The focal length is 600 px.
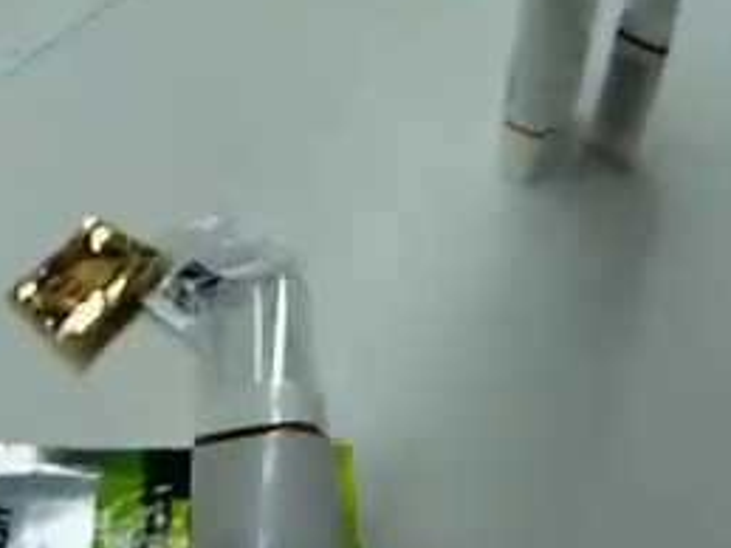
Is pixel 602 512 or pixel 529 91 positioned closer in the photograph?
pixel 602 512

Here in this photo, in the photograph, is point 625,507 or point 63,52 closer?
point 625,507

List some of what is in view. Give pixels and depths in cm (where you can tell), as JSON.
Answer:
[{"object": "gold sachet", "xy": [86, 283], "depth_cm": 26.0}, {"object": "round white table", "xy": [388, 190], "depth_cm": 30.7}, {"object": "small tube", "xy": [630, 63], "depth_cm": 27.1}, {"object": "tall white tube", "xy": [551, 7], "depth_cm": 23.3}, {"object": "clear sachet", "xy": [201, 269]}]

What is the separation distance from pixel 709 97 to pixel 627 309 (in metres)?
0.240

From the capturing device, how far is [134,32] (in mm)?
417

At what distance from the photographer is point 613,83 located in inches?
11.31

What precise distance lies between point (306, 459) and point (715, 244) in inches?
11.14

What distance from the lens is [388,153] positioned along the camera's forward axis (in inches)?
12.81

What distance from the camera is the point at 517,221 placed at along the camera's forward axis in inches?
11.67

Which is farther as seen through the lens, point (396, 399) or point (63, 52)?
point (63, 52)

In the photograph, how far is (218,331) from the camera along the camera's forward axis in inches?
5.20

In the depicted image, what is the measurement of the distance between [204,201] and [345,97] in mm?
117

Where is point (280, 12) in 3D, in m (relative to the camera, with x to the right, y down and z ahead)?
(-0.058, -0.202, 0.430)

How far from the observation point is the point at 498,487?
0.213 meters

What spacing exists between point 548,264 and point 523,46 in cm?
10.1

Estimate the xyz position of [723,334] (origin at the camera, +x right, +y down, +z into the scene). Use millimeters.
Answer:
(182, 27, 259)

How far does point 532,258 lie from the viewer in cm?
28.3

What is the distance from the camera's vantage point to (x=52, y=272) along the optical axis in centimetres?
26.5
